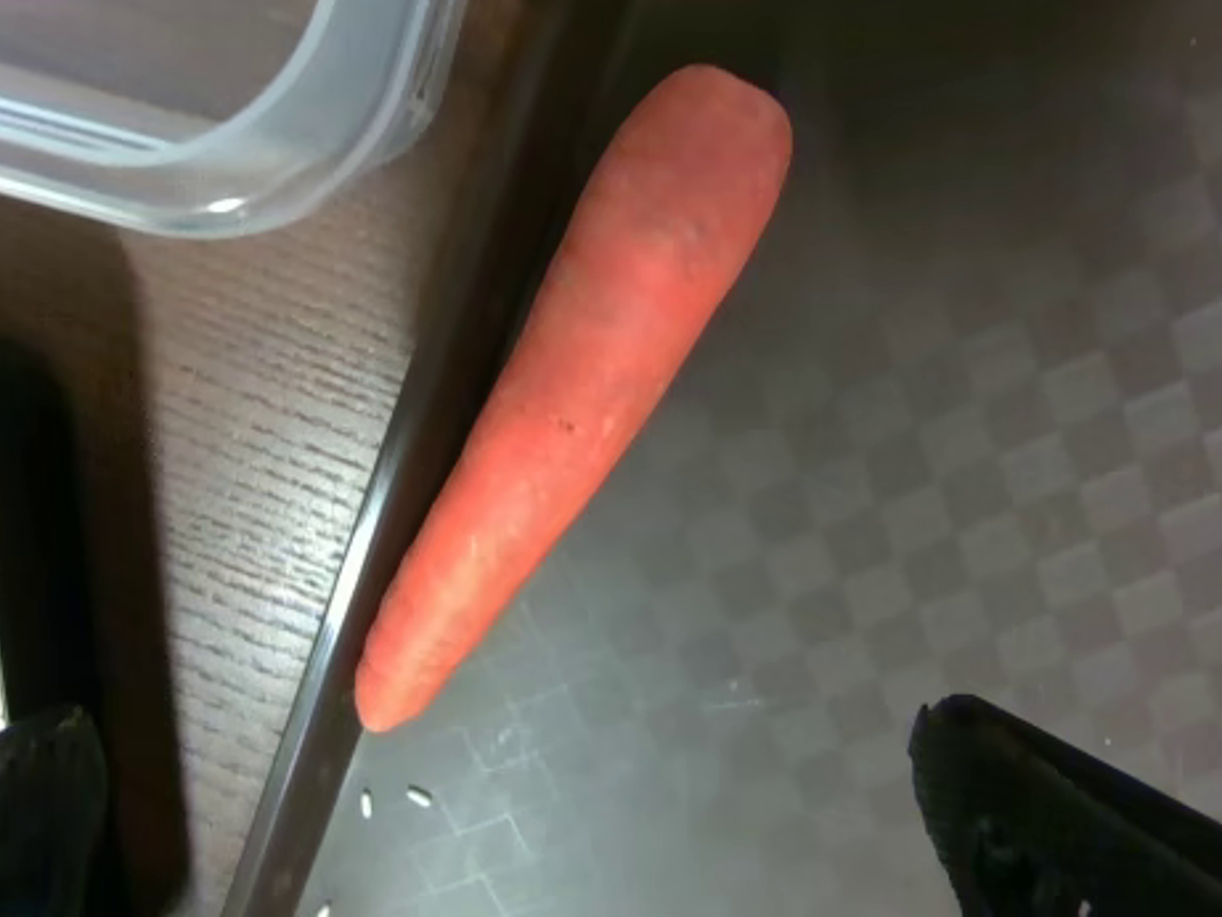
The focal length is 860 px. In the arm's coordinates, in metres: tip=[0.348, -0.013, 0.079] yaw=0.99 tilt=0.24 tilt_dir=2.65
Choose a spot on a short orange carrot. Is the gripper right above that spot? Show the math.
Short orange carrot: at (682, 189)
Where the gripper would land: (513, 552)
Offset right in the image ≈ 0.027 m
Offset up in the image ≈ 0.063 m
Image right, in the arm's axes = (cos(yaw), sin(yaw)) = (cos(0.99), sin(0.99)) = (0.549, 0.836)
Image up, in the arm's axes = (-sin(yaw), cos(yaw)) = (-0.836, 0.549)
Move = offset right × image right + offset up × image up = 0.027 × (0.549, 0.836) + 0.063 × (-0.836, 0.549) = (-0.038, 0.057) m
Target = tip + move = (0.348, -0.013) + (-0.038, 0.057) = (0.310, 0.044) m
Distance to move = √((-0.038)² + 0.057²) = 0.069 m
Lined up (within 0.02 m)? 0.069 ≥ 0.02, so no
